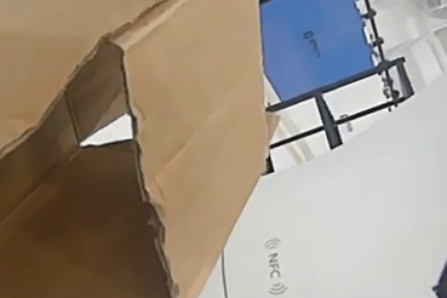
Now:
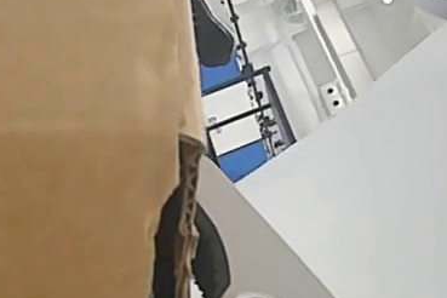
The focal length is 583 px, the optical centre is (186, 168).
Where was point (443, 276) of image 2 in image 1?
out of view
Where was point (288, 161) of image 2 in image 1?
[397, 119]
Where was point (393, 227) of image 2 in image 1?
out of view
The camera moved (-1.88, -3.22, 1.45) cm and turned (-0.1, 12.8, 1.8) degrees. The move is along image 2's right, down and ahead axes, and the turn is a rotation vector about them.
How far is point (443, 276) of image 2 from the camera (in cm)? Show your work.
Match in image 1: out of view, so can't triangulate
Estimated depth ≈ 29.3 cm
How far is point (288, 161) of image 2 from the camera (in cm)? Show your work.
Match in image 1: (397, 119)
Lens distortion: small
Corrected for the turn = (397, 119) rotated by (0.1, -12.8, -1.8) degrees = (257, 116)
Shift in y = 116 - 161 = -45 px
Pixels from centre = 116 - 168 = -52 px
Depth = (focal length · move down - pixels from centre · move ahead) / shift = (583 · (-3.22) - (-52) · 1.45) / (-45) = (-1877.26 - (-75.4)) / (-45) = -1801.86 / (-45) = 40.0 cm
